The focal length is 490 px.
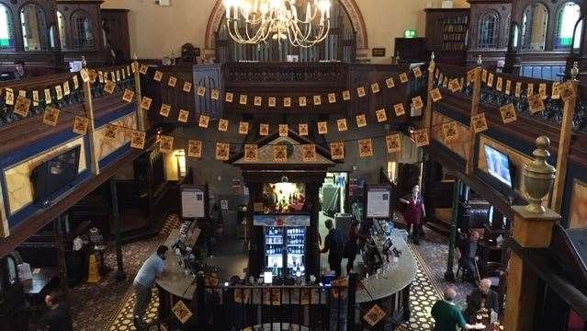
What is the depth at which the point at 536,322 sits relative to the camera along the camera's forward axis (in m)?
2.30

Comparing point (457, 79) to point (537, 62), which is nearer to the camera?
point (457, 79)

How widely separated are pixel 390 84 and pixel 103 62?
8499 mm

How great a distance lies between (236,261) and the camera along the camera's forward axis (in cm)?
1222

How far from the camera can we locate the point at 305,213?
34.6ft

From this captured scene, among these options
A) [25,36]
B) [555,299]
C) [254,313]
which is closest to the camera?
[555,299]

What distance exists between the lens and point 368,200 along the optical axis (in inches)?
442

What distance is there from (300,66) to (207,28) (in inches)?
183

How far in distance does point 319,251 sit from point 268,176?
207 centimetres

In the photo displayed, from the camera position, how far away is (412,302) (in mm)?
10406

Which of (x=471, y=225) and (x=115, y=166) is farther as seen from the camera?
(x=471, y=225)

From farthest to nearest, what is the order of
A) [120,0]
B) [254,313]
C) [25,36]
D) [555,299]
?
[120,0]
[25,36]
[254,313]
[555,299]

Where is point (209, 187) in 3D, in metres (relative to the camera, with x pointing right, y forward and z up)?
(-2.76, 16.09, -0.71)

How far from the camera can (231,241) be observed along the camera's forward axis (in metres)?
13.8

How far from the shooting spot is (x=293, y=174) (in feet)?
33.4

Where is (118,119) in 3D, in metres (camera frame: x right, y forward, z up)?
(-3.82, 10.62, 0.99)

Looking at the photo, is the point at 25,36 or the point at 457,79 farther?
the point at 25,36

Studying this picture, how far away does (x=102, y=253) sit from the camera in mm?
11695

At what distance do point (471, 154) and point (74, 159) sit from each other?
732 cm

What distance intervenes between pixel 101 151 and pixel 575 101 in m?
8.35

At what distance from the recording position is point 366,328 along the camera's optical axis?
29.0 ft

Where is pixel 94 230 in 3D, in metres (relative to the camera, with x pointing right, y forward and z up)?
(-4.83, 11.83, -1.57)

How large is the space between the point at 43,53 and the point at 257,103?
19.4 ft
